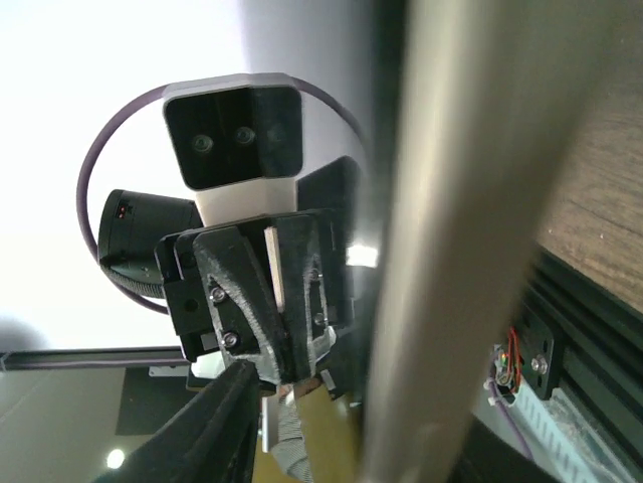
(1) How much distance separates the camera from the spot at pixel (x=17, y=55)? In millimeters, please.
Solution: Roughly 612 millimeters from the viewpoint.
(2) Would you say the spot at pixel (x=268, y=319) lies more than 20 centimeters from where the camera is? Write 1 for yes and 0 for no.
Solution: 0
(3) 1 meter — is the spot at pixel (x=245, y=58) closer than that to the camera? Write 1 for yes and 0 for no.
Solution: 1
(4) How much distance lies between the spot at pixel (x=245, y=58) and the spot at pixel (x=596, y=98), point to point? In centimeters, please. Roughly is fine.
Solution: About 50 centimeters, straight-line.
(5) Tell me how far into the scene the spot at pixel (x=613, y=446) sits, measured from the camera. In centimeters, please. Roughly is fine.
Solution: It's about 26 centimeters away.
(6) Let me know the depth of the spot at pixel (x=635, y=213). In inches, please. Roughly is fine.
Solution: I'd estimate 9 inches.
